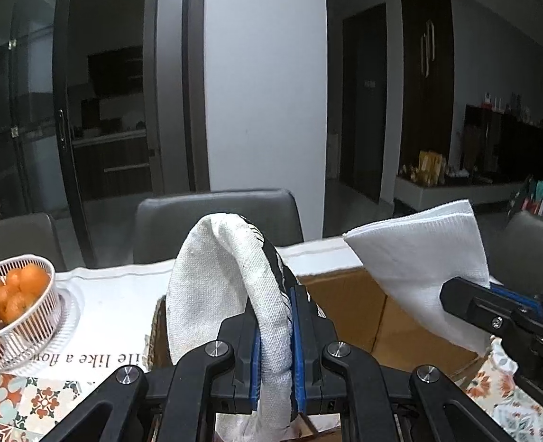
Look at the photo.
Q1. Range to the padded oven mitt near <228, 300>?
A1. Somewhere near 13.2cm.

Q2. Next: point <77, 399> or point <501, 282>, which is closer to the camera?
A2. Point <77, 399> is closer.

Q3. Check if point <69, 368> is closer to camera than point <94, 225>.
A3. yes

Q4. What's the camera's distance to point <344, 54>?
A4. Around 308.2cm.

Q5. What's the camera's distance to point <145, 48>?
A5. It's about 125.2cm away.

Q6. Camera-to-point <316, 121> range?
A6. It's about 136.6cm away.

